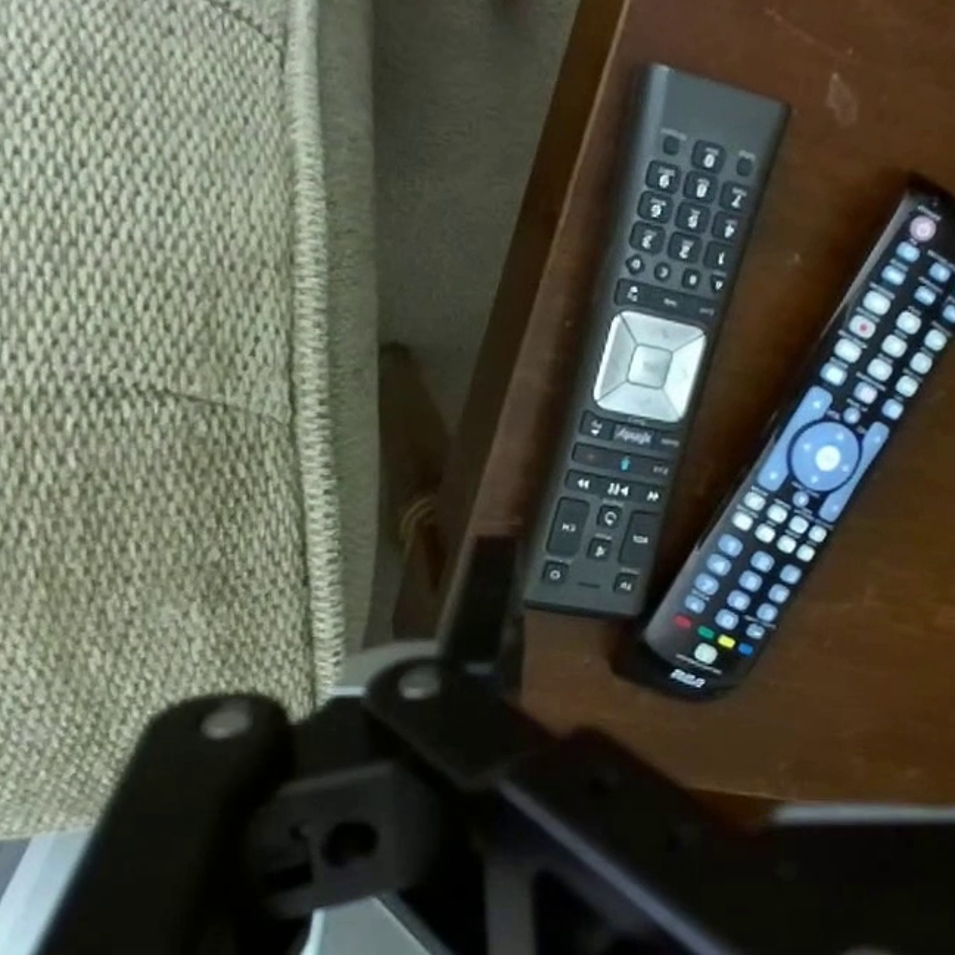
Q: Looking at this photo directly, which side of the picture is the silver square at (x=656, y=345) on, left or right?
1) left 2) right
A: 2
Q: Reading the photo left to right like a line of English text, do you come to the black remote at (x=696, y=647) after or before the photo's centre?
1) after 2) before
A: 1
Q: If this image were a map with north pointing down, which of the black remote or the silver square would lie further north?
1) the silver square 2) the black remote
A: 2
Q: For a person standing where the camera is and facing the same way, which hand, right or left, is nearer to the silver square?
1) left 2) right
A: 2
